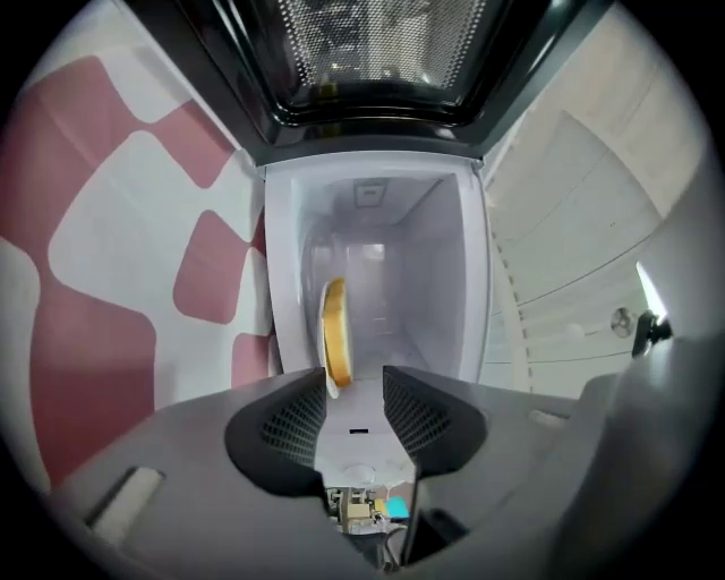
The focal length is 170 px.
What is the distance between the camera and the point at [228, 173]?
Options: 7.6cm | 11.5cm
11.5cm
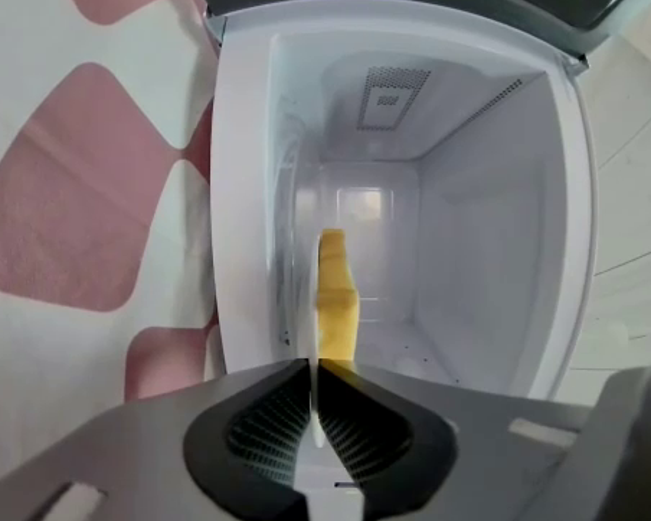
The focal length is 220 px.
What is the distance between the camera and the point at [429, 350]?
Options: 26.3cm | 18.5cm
26.3cm
